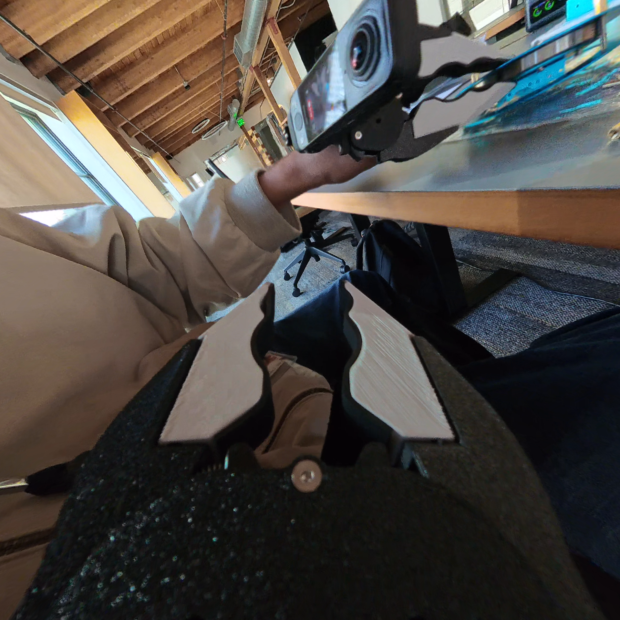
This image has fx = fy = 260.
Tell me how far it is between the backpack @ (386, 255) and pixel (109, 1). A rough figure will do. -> 5265 mm.
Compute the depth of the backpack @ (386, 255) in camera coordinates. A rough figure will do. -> 990 mm.
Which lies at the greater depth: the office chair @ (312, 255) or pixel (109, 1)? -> Pixel (109, 1).
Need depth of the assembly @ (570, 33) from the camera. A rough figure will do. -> 213 mm.
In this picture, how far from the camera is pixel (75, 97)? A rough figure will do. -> 3584 mm.
